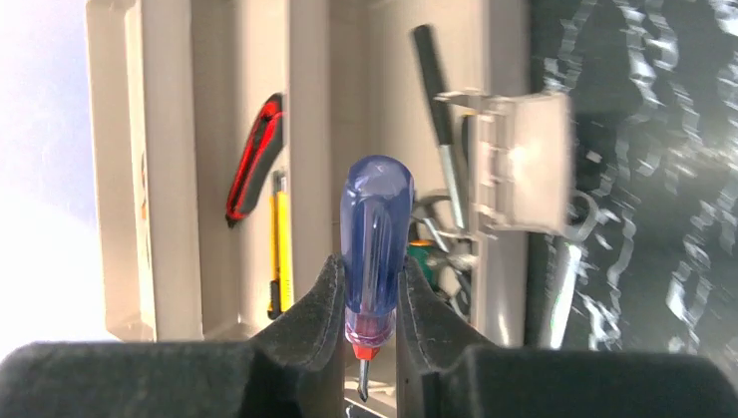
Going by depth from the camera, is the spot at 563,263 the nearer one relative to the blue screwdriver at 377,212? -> Nope.
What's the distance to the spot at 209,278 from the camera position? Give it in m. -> 0.462 meters.
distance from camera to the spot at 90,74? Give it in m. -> 0.487 meters.
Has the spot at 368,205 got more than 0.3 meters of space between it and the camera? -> Nope.
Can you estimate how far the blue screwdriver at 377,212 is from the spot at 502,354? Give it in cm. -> 7.9 centimeters.
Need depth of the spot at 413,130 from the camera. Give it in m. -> 0.446 meters.
